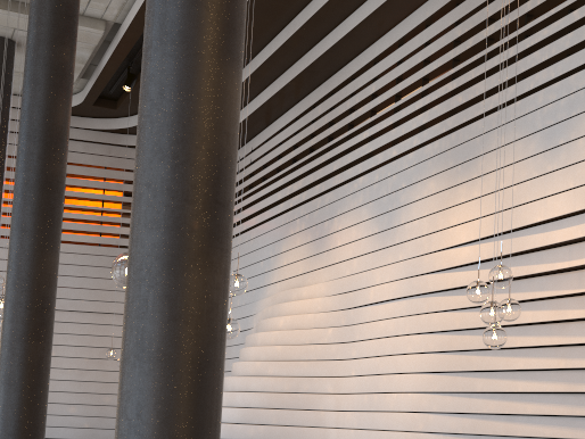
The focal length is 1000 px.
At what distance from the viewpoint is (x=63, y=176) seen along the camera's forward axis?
8030mm

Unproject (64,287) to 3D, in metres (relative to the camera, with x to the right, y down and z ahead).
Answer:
(-3.54, 1.07, 16.00)

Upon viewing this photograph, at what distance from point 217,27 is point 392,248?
6203 mm

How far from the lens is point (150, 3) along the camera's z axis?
3869mm

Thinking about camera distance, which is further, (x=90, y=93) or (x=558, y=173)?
(x=90, y=93)

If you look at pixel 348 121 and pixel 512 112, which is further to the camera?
pixel 348 121

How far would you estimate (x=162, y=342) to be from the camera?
3533mm

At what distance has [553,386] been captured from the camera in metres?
7.69

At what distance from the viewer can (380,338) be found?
9.88 metres

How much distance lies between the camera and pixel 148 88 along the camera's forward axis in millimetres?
3779

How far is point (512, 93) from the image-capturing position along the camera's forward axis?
8090 mm

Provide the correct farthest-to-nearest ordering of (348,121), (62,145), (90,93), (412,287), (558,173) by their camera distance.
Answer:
(90,93) > (348,121) > (412,287) > (62,145) > (558,173)

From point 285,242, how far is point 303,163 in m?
1.02

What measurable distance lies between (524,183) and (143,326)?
190 inches

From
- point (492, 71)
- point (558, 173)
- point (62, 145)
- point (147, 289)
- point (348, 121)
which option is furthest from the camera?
point (348, 121)

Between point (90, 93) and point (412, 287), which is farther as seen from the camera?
point (90, 93)

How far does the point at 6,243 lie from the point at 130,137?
2548 millimetres

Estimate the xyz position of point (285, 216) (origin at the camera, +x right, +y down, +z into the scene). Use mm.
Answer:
(-87, -29, 12773)

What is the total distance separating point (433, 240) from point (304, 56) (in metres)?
3.80

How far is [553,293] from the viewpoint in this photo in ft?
24.7

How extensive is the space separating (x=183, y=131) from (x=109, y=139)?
1304 cm

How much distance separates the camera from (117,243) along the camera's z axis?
16.2 meters

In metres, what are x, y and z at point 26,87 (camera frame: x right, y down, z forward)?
(-2.03, -1.00, 8.07)
